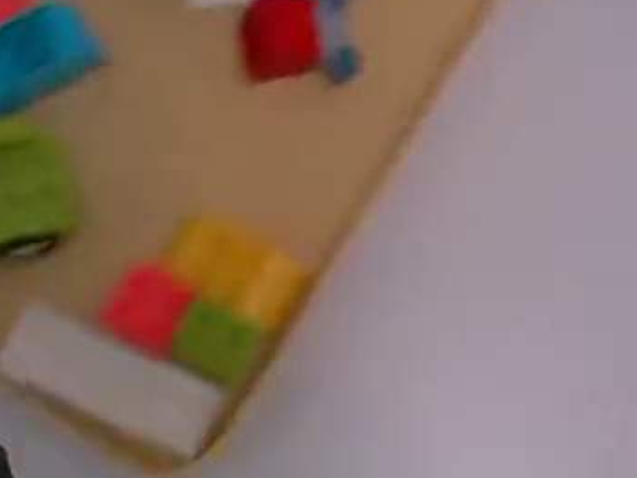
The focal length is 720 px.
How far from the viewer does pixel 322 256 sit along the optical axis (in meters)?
0.348

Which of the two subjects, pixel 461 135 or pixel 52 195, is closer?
pixel 52 195

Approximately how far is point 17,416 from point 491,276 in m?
0.229

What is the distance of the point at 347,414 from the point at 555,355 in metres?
0.105

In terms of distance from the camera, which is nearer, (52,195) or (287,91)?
(52,195)

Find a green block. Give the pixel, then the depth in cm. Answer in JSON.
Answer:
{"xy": [217, 344], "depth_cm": 31.8}

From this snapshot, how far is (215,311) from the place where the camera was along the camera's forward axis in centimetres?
32.0

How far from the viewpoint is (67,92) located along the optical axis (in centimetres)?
36.3

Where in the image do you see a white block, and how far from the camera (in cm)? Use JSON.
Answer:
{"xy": [111, 379], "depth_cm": 32.4}

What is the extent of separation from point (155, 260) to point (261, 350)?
6.6 cm

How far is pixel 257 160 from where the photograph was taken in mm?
358

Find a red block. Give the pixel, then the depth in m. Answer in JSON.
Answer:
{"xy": [147, 309], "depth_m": 0.320}

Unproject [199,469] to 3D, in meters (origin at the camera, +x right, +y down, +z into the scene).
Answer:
(-0.053, 0.104, 0.329)

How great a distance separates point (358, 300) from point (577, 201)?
12.3 cm

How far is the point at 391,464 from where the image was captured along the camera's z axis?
333 mm

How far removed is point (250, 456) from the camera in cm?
33.3

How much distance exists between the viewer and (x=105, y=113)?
0.361m

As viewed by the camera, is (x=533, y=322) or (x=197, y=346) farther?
(x=533, y=322)

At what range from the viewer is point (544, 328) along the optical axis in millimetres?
346

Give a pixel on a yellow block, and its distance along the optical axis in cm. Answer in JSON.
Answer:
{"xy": [241, 271], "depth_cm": 32.9}

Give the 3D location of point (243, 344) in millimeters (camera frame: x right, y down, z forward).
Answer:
(-33, 47, 321)
